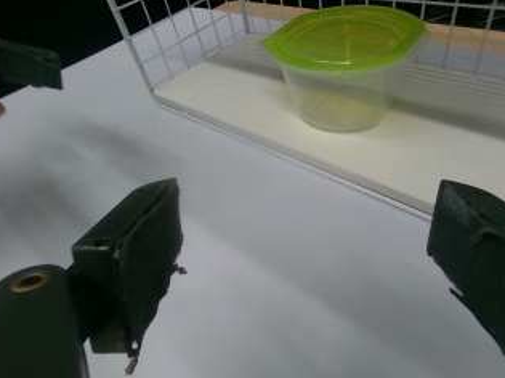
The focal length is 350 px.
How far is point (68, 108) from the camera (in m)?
0.397
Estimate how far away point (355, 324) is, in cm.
17.9
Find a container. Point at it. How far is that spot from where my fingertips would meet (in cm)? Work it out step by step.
Where the fingertips would meet: pixel (297, 212), depth ≈ 11.2 cm
Container: pixel (342, 48), depth ≈ 25.4 cm
Forward = object depth - fingertip depth = 25.4 - 11.2 = 14.2 cm
Right of the fingertips ≈ 4.4 cm
Down from the fingertips ≈ -10.9 cm
Straight-line distance = √(forward² + right² + down²) = √(14.2² + 4.4² + (-10.9)²) = 18.4 cm
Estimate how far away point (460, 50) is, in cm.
32.6
